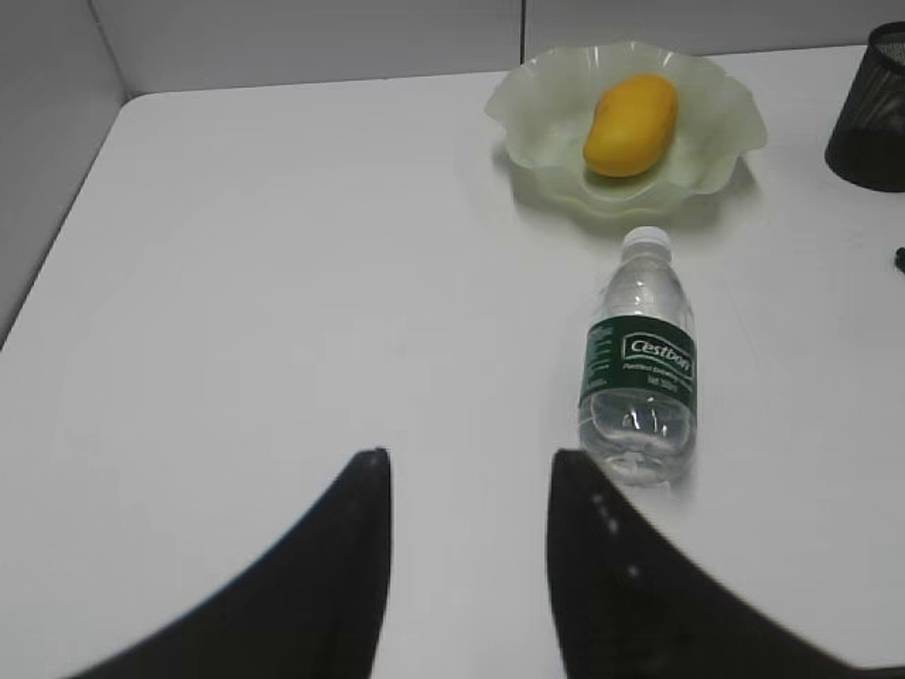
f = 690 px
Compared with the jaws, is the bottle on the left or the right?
Going by the photo, right.

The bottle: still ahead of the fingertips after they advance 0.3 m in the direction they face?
no

